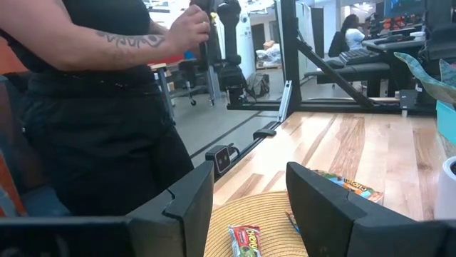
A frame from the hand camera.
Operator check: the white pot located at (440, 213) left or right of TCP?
right
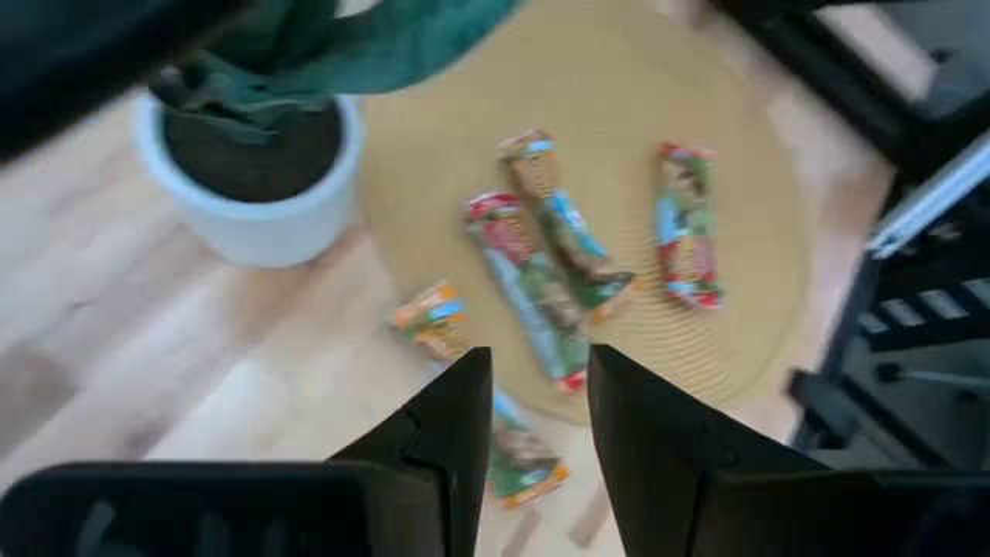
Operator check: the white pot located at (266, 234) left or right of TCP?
left
